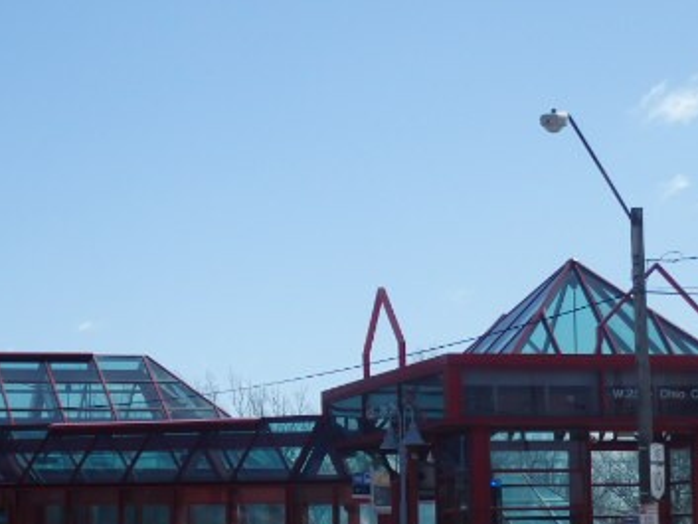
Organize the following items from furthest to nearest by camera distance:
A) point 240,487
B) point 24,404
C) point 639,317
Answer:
point 24,404 > point 240,487 > point 639,317

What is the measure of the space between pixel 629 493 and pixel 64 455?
1275 cm

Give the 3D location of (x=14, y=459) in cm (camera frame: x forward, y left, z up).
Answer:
(4207, 738, -436)

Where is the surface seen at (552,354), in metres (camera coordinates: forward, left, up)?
(32.57, -3.43, -1.57)

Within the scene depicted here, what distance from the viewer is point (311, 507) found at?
39.6 m

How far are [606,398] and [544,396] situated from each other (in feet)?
3.64

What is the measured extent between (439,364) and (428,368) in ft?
1.93

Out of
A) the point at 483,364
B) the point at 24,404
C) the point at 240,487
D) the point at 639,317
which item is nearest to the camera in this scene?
the point at 639,317

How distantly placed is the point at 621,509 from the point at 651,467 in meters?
11.5

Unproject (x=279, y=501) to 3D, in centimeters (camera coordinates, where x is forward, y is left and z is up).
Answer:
(3963, 143, -495)

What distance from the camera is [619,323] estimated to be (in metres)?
35.7

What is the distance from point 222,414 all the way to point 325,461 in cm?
1397

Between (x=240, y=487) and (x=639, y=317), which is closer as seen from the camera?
(x=639, y=317)

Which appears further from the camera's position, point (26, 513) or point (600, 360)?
point (26, 513)

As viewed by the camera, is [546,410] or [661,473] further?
[546,410]

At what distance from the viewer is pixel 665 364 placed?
1303 inches

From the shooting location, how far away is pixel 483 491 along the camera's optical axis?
106 feet

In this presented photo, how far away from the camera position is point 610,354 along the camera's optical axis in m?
32.9

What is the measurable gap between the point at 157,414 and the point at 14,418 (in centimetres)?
394

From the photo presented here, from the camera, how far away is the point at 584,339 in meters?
35.2

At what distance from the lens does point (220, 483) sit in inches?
1555

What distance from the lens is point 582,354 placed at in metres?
33.0

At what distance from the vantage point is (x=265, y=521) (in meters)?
39.8
